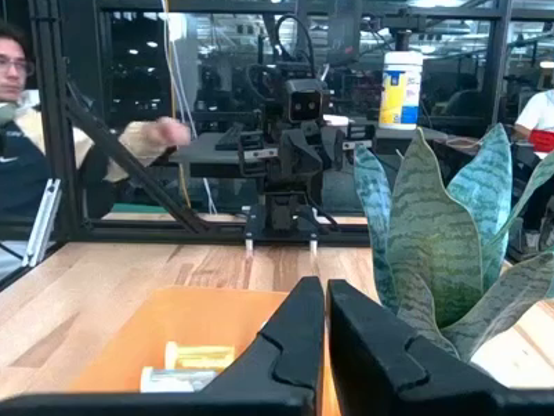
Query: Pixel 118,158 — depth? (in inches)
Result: ~30.2 in
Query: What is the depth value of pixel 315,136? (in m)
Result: ~0.583 m
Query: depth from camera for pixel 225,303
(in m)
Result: ~0.441 m
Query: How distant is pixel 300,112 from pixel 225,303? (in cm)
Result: ~27.4 cm
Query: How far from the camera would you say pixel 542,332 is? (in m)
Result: ~0.496 m
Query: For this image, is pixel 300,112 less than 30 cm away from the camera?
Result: no
